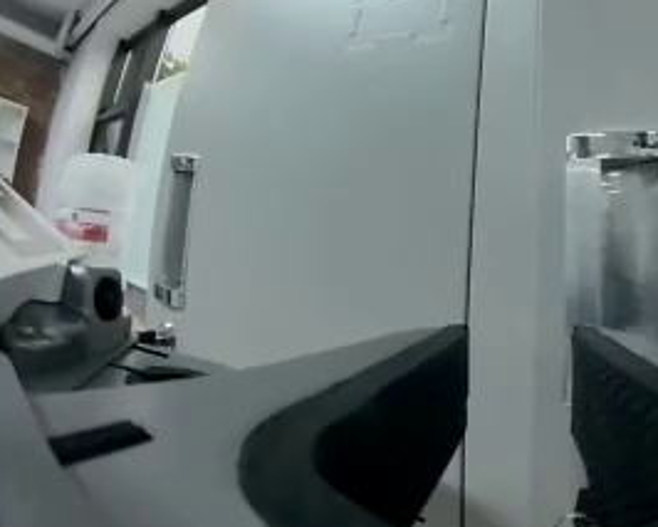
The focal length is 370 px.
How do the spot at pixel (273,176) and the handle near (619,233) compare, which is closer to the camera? the handle near (619,233)
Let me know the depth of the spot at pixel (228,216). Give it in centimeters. 26.6 centimeters
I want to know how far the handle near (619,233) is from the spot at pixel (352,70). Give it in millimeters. 170 millimeters
